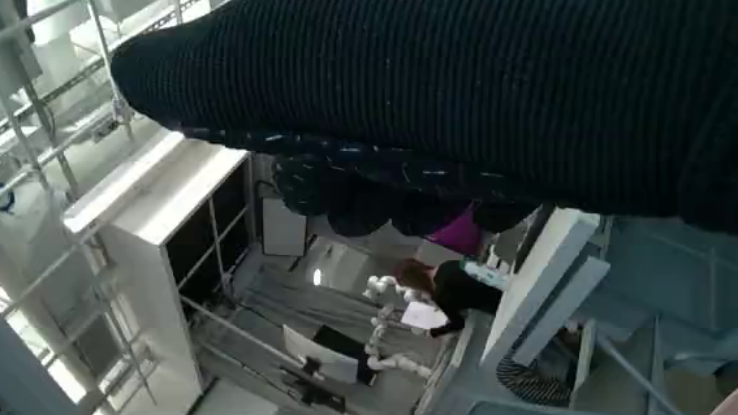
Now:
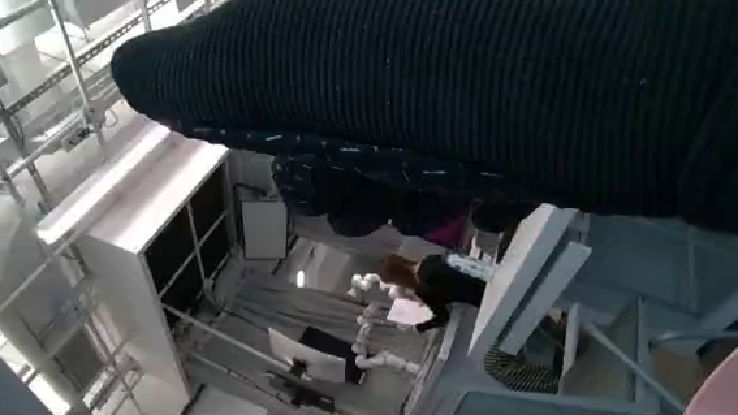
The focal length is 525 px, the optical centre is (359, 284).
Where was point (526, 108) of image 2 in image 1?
on the gripper
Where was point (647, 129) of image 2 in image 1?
on the gripper
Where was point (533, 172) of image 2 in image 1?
on the gripper
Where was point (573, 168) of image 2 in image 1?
on the gripper
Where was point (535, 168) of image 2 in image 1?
on the gripper
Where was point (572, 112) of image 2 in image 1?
on the gripper
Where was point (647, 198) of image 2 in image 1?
on the gripper
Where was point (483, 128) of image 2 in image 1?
on the gripper
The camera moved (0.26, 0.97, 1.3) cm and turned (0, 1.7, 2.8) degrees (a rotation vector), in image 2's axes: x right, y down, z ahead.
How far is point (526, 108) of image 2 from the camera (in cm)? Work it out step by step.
Match in image 1: it moves with the camera, so can't triangulate
Depth by eye ≈ 6.5 cm
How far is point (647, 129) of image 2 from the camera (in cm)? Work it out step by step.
Match in image 1: it moves with the camera, so can't triangulate
Depth by eye ≈ 6.2 cm
